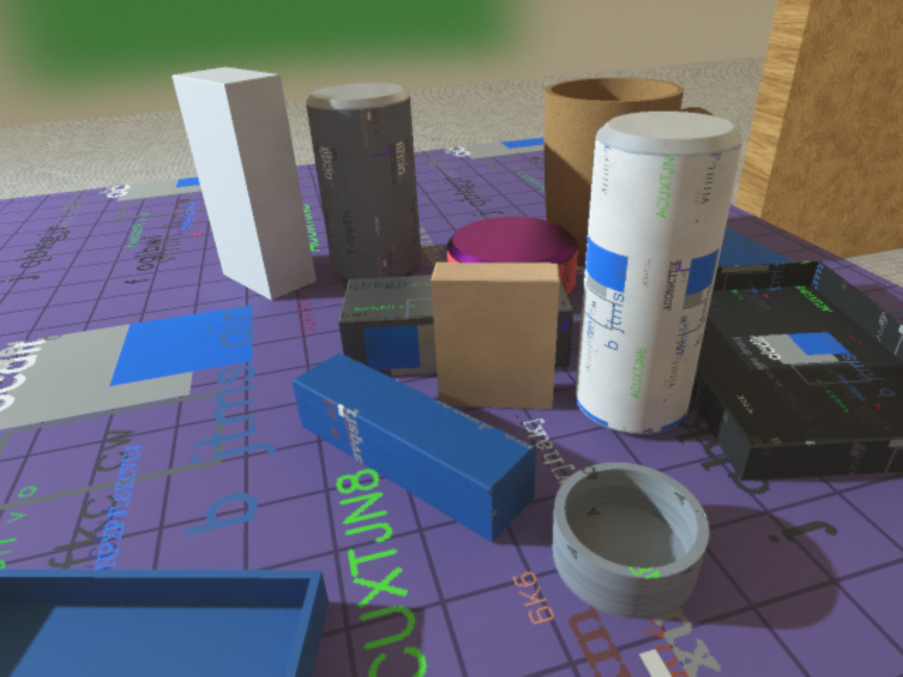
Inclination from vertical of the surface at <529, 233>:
90 degrees
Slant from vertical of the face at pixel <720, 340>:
90 degrees
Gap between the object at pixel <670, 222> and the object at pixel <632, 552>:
39 millimetres
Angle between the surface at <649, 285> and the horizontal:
90 degrees
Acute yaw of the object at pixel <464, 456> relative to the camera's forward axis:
49 degrees
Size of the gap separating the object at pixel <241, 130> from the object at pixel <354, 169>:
14 millimetres
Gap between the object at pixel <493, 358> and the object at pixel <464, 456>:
23 millimetres
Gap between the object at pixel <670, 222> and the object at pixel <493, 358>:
11 millimetres
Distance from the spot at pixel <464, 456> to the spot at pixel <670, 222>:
116 millimetres
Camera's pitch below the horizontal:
32 degrees
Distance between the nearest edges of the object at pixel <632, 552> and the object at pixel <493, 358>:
61 millimetres
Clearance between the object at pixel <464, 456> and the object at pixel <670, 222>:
54 millimetres
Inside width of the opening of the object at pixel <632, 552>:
45 millimetres
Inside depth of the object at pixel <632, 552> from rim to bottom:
19 millimetres
